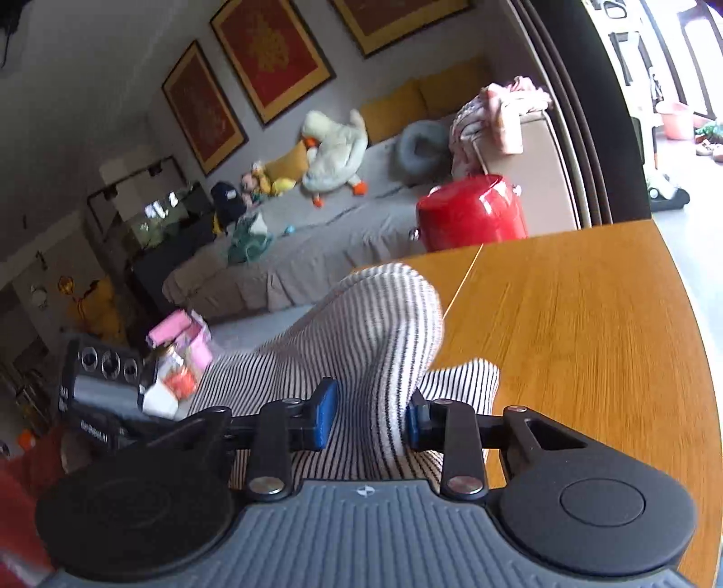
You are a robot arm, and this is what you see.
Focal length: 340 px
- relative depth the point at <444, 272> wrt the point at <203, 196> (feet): -7
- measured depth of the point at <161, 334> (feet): 4
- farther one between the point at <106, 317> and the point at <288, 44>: point at <106, 317>
